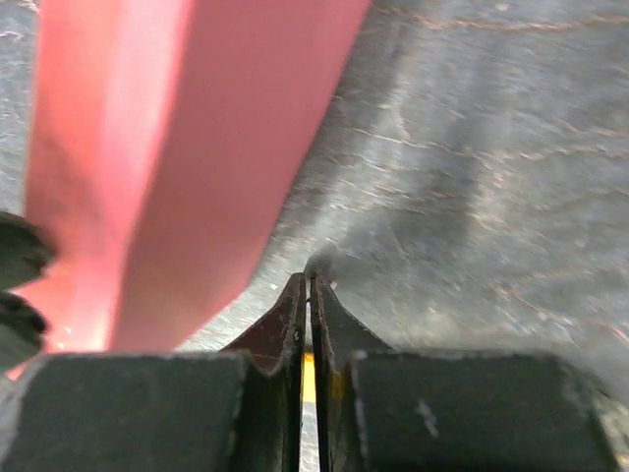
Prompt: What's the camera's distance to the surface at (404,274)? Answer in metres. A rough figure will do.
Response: 0.14 m

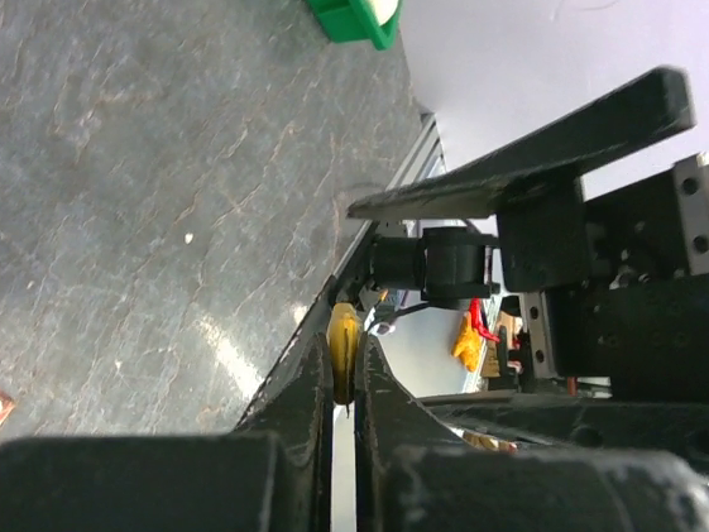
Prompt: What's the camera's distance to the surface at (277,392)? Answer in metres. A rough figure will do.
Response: 0.09 m

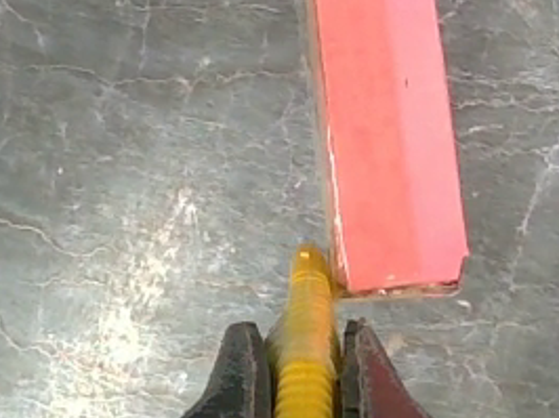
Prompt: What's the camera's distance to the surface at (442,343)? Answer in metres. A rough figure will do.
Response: 0.24 m

